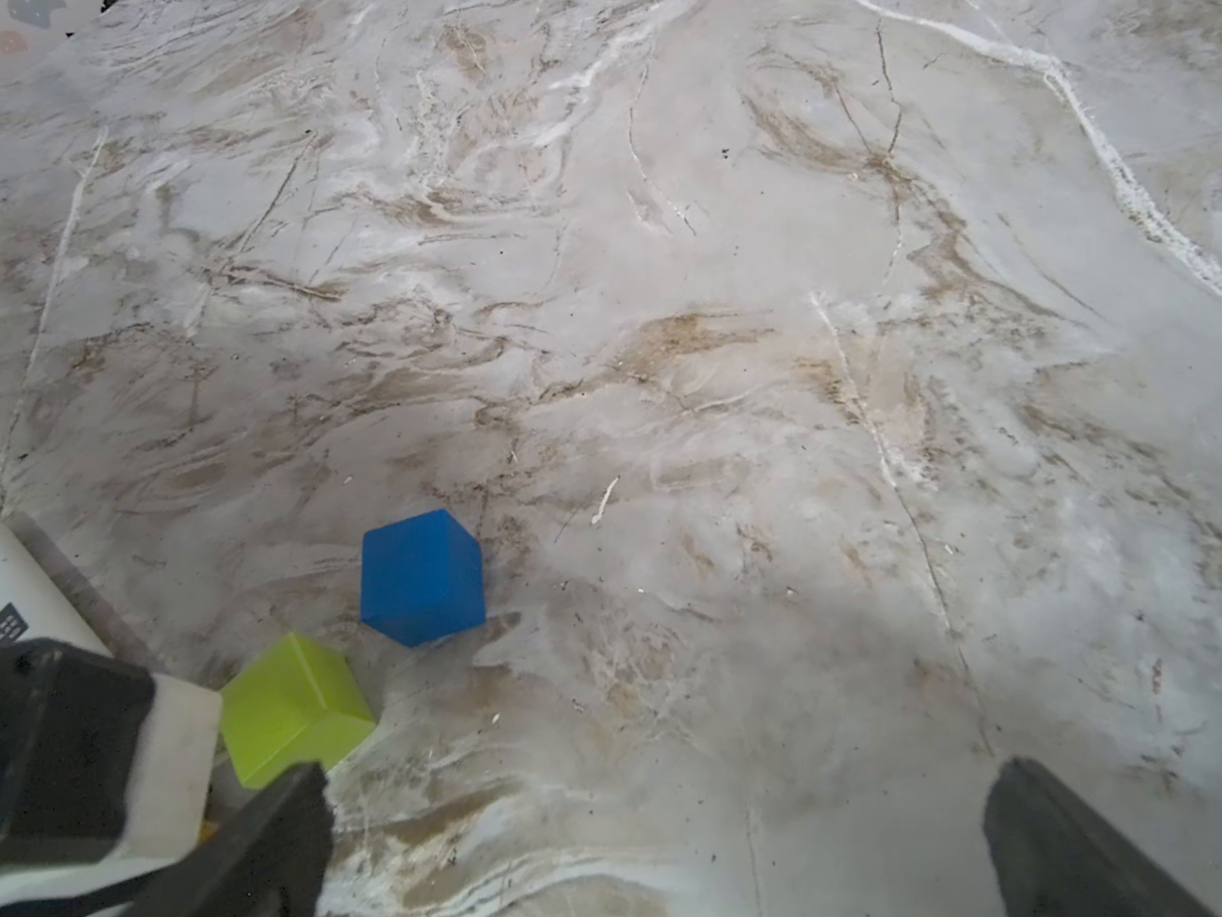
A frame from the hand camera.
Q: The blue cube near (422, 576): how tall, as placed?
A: Roughly 1.2 inches
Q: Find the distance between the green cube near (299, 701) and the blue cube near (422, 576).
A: Roughly 1.9 inches
